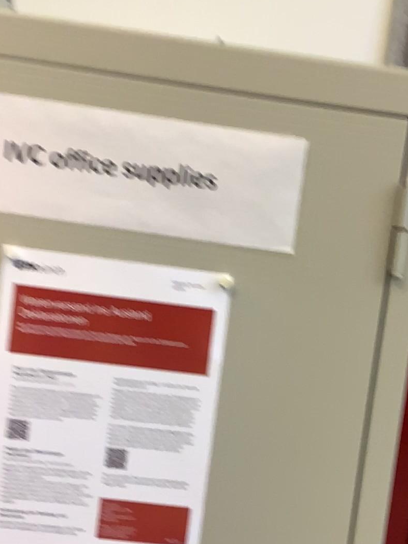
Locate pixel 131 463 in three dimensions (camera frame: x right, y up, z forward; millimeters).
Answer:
(-69, -181, 776)

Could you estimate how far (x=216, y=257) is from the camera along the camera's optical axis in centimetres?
78

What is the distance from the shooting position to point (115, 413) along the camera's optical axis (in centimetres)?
78

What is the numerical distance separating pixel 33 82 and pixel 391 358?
1.37ft

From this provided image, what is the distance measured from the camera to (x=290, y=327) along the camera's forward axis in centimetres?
78

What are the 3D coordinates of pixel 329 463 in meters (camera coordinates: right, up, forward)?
(0.12, -0.18, 0.78)

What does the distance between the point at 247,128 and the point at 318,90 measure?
7cm

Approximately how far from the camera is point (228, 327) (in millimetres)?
779

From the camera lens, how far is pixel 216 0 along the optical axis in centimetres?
131

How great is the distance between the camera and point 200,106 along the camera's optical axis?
0.78 meters

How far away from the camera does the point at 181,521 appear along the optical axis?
776 mm

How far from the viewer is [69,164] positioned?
775 millimetres

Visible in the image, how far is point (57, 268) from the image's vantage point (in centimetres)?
77

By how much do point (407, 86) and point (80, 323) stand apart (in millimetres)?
374

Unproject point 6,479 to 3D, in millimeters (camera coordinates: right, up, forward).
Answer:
(-185, -194, 773)
